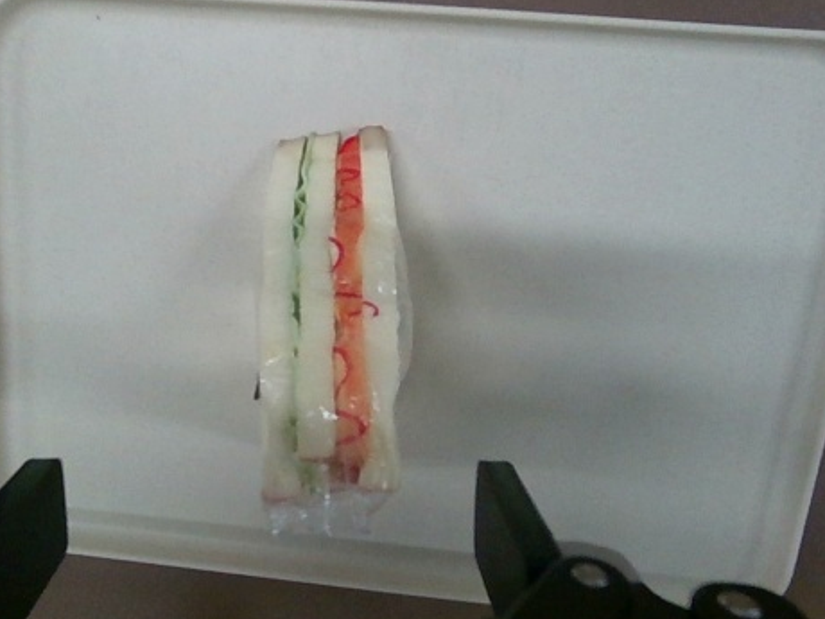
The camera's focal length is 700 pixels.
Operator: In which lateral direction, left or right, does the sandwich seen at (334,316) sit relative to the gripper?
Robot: right
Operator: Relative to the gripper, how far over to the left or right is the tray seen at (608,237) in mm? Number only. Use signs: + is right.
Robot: +132
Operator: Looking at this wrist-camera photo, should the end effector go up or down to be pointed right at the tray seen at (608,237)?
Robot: up
